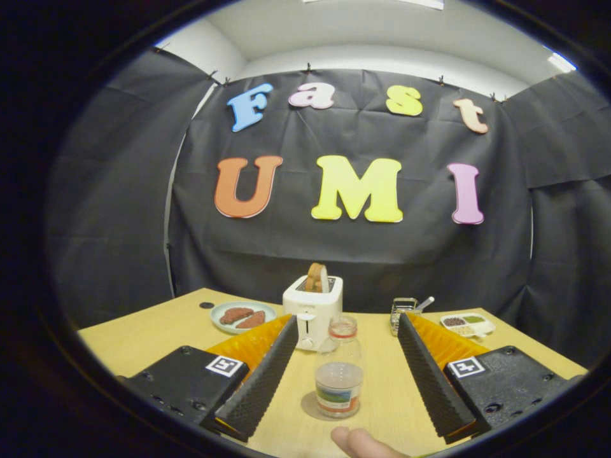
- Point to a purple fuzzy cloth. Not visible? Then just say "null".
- null
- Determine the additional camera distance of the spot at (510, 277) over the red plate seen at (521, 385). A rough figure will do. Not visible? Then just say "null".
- null
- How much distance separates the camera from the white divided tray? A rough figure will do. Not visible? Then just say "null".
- 41 centimetres
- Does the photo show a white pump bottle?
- No
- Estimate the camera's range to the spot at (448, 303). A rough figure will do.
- 64 centimetres
